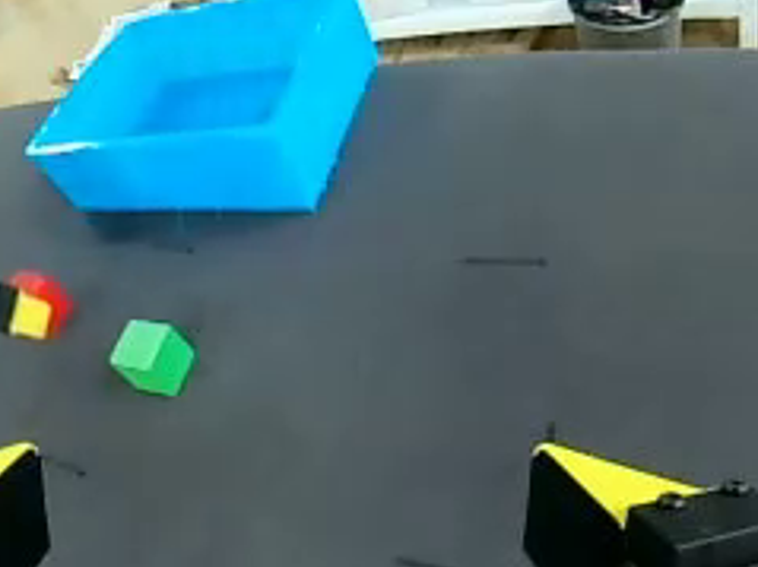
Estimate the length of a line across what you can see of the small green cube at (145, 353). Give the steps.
Actual size ~ 4.4 cm
Edge pixels: (118, 340), (189, 375)
Size in the image = sqrt((189 - 118)**2 + (375 - 340)**2) = 79 px
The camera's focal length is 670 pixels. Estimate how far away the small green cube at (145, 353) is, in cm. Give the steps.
Distance = focal length * actual size / size in the image = 670 * 4.4 / 79 = 37.3 cm
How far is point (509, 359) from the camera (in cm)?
29.9
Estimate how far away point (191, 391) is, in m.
0.36
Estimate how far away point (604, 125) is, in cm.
37.5
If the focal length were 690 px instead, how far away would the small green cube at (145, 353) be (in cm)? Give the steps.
Distance = focal length * actual size / size in the image = 690 * 4.4 / 79 = 38.4 cm
